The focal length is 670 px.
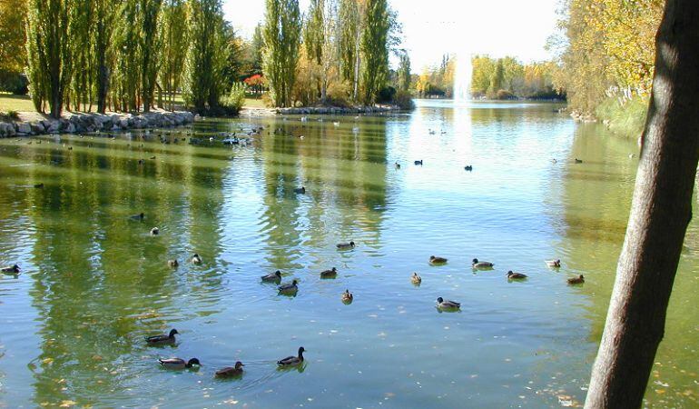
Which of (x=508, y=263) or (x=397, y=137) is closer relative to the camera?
(x=508, y=263)

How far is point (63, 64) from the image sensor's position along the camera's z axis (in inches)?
1623

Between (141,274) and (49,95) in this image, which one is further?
(49,95)

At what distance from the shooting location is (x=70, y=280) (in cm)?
1216

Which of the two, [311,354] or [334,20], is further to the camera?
[334,20]

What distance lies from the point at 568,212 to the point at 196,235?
426 inches

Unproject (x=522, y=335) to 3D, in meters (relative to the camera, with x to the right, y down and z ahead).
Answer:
(2.65, 2.01, 10.19)

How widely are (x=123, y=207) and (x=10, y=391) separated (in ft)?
36.9

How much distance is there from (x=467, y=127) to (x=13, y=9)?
37131mm

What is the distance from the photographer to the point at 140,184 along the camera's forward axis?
2286 centimetres

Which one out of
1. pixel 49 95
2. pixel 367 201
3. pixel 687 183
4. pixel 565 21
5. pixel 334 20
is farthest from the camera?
pixel 334 20

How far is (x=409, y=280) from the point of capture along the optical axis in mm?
12719

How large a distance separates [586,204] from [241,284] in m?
12.9

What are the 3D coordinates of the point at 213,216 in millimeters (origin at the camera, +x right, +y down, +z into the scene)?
(-3650, 330, 17906)

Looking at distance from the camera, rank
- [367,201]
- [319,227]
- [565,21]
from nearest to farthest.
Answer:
1. [319,227]
2. [367,201]
3. [565,21]

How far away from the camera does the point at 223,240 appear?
1537 cm

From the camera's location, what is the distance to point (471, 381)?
28.1 feet

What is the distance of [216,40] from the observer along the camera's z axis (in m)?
62.6

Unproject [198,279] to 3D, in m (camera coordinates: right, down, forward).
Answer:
(-2.81, 1.39, 12.40)

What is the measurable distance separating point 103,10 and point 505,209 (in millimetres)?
35974

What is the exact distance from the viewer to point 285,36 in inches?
2756

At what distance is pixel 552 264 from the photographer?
45.0 ft

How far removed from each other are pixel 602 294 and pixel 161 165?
20.3 metres
